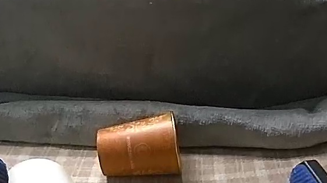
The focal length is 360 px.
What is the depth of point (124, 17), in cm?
42.8
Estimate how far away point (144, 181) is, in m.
0.377
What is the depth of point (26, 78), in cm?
46.0
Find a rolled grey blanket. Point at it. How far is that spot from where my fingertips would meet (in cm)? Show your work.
Where the fingertips would meet: at (149, 160), depth: about 12.9 cm
Rolled grey blanket: at (84, 115), depth: about 43.0 cm
Forward = object depth - fingertip depth = 43.0 - 12.9 = 30.1 cm
Right of the fingertips: about -7.6 cm
Down from the fingertips: about 2.9 cm
Total distance = sqrt(forward^2 + right^2 + down^2) = sqrt(30.1^2 + (-7.6)^2 + 2.9^2) = 31.2 cm
